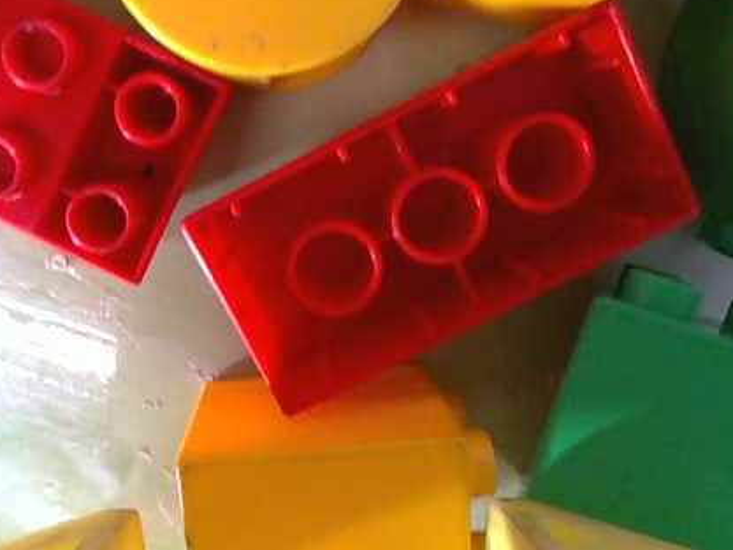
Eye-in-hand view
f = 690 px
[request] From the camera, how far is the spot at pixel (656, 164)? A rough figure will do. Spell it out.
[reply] Ninety-six millimetres.
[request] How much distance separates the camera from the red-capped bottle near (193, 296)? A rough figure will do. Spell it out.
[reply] Not in this picture.
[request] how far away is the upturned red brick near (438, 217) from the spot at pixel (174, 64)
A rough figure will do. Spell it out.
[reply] Forty-two millimetres.
